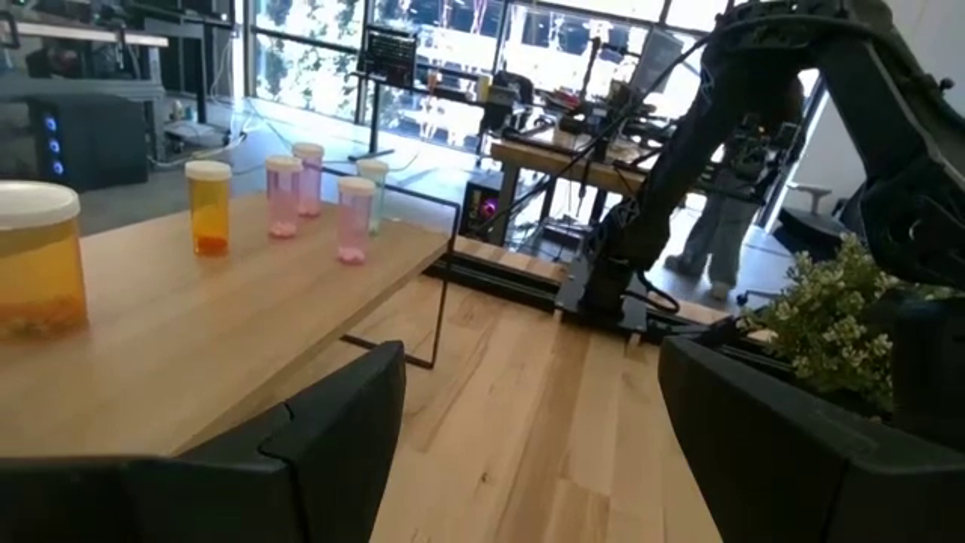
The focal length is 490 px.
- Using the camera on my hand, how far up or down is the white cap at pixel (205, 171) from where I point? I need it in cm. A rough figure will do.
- 1 cm up.
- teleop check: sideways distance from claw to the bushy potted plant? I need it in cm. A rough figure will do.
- 30 cm to the right.
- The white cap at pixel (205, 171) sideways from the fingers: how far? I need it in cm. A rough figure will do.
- 20 cm to the left.
